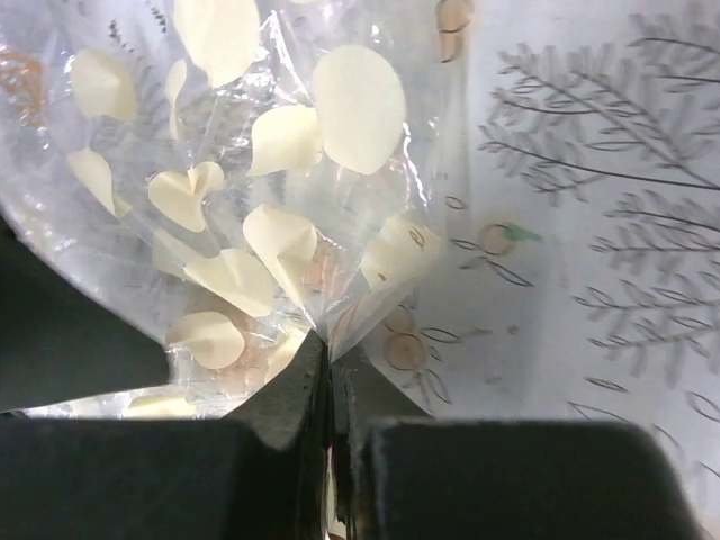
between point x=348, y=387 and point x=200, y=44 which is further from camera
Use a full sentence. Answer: As for point x=348, y=387 and point x=200, y=44, the farther away is point x=200, y=44.
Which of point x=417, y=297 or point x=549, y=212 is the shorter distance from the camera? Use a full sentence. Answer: Out of point x=417, y=297 and point x=549, y=212, closest to the camera is point x=549, y=212.
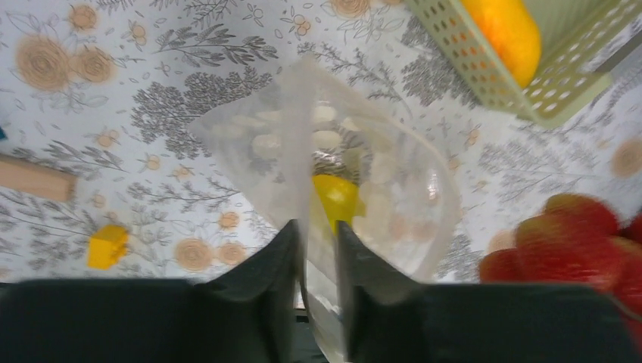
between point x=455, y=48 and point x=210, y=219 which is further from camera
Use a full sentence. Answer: As for point x=455, y=48 and point x=210, y=219, the farther away is point x=210, y=219.
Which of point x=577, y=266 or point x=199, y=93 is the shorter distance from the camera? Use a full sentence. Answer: Out of point x=577, y=266 and point x=199, y=93, closest to the camera is point x=577, y=266.
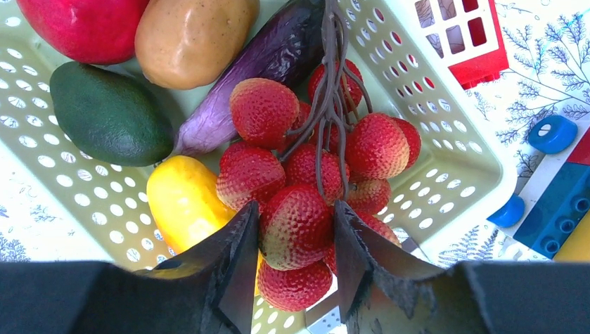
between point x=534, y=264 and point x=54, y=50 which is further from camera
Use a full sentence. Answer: As for point x=534, y=264 and point x=54, y=50, the farther away is point x=54, y=50.
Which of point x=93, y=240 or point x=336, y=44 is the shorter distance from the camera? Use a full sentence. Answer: Out of point x=93, y=240 and point x=336, y=44, closest to the camera is point x=336, y=44.
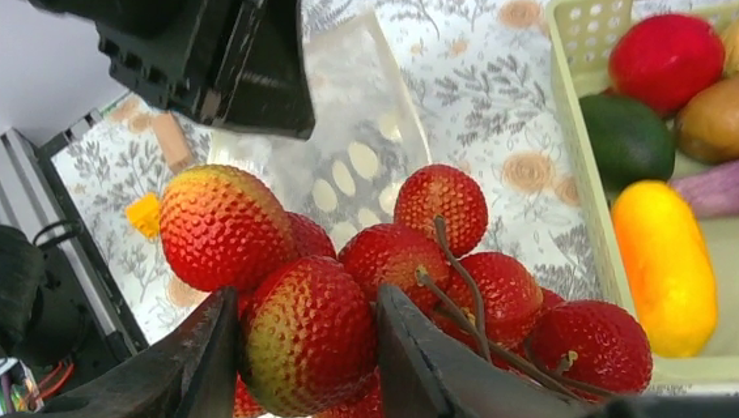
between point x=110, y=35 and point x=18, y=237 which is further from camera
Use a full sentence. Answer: As for point x=110, y=35 and point x=18, y=237, the farther away is point x=18, y=237.
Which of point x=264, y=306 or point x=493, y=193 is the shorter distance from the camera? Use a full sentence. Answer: Out of point x=264, y=306 and point x=493, y=193, closest to the camera is point x=264, y=306.
